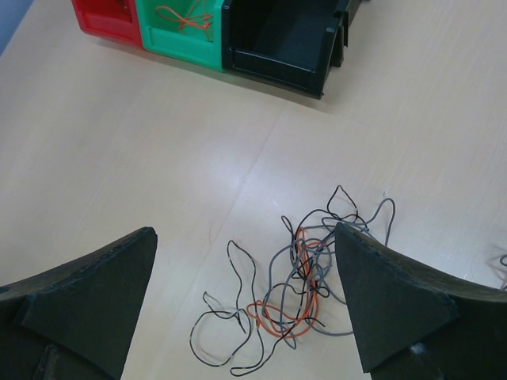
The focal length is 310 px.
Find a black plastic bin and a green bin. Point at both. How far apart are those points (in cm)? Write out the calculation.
Black plastic bin: at (286, 43), depth ≈ 37.1 cm
Green bin: at (194, 45), depth ≈ 35.7 cm
Offset across the image ≈ 10.7 cm
Depth offset = 37.1 - 35.7 = 1.4 cm
Total distance = √(offset across the image² + depth offset²) = √(10.7² + 1.4²) = 10.8 cm
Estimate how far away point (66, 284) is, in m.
0.080
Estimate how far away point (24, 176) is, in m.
0.441
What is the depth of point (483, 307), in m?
0.052
